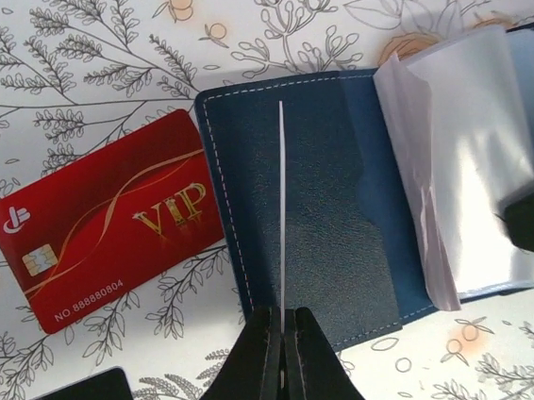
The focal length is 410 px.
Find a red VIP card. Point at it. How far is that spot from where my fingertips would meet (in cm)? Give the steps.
Where the fingertips would meet: at (284, 329), depth: about 9.5 cm
Red VIP card: at (114, 218), depth: about 15.7 cm
Forward = object depth - fingertip depth = 15.7 - 9.5 = 6.2 cm
Right of the fingertips: about -6.4 cm
Down from the fingertips: about -2.0 cm
Straight-line distance = sqrt(forward^2 + right^2 + down^2) = sqrt(6.2^2 + (-6.4)^2 + (-2.0)^2) = 9.1 cm
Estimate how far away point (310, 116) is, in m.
0.160
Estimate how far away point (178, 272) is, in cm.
15.7
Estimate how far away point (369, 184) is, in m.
0.159
